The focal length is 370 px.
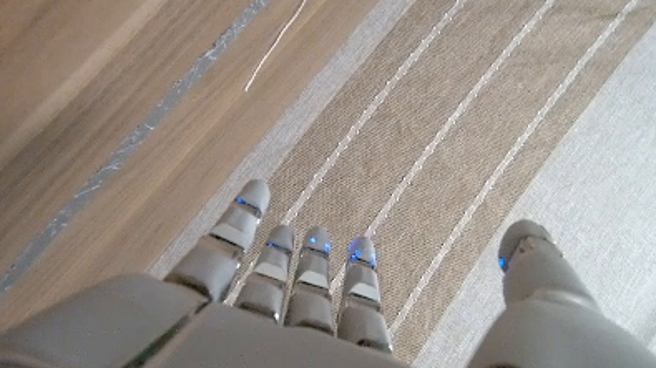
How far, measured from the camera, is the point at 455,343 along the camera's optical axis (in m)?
0.51

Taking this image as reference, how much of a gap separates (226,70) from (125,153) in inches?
4.06

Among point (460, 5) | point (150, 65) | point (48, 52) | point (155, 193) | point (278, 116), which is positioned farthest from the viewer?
point (460, 5)

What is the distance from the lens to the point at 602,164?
2.000 feet

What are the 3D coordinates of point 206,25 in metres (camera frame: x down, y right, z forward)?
(-0.093, -0.078, 0.258)

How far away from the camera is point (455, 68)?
0.60 m

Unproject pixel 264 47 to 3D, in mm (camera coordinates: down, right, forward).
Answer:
(-112, -57, 356)

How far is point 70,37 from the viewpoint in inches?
6.87

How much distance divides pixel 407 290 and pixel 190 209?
0.32m

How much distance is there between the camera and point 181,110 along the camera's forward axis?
29.9cm

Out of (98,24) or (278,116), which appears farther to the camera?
(278,116)

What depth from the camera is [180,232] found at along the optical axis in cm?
49.8

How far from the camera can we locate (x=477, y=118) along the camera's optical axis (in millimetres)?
593

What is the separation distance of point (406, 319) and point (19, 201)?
448mm

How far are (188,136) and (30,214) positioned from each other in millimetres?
137

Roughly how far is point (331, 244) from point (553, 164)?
1.271 ft

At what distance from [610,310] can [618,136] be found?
0.27 m

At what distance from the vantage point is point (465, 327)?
521 mm

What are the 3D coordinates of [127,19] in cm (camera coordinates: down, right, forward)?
(-7.3, -9.8, 19.6)

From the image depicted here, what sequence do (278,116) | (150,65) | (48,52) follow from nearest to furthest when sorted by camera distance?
(48,52), (150,65), (278,116)

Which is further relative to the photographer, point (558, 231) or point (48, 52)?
point (558, 231)

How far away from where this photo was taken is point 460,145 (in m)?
0.58

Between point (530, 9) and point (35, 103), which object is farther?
point (530, 9)
